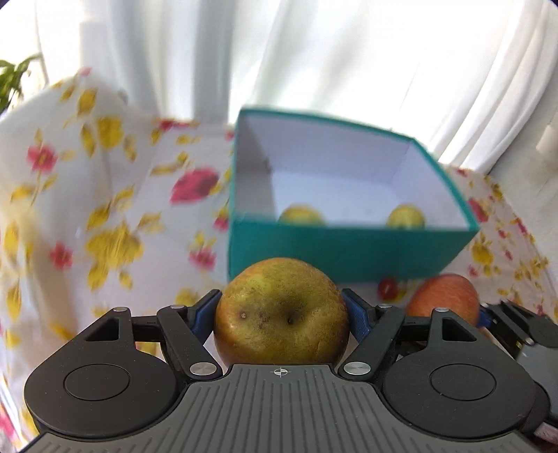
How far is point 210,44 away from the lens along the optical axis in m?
0.343

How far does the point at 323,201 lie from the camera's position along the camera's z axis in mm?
387

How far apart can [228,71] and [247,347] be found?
456 mm

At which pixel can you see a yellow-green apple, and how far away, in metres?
(280, 309), 0.101 metres

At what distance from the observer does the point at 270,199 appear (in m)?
0.369

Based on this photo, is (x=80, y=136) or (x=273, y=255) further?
(x=80, y=136)

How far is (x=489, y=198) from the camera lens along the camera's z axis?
0.533 m

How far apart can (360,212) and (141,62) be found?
0.482 metres

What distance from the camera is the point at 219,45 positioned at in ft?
1.144

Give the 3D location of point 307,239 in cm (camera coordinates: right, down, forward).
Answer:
(2.3, 0.8, 21.6)

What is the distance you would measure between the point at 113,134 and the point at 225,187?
20.0 centimetres

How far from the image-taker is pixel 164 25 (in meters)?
0.337

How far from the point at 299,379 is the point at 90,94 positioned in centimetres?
42.8

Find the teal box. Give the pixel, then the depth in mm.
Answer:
[345, 247], 230 mm

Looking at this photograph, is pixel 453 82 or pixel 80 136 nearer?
pixel 80 136

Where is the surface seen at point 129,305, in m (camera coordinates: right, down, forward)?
(-0.159, 0.080, 0.234)

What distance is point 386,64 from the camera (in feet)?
1.308

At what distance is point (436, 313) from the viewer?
0.273 ft

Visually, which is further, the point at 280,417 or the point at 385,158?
the point at 385,158
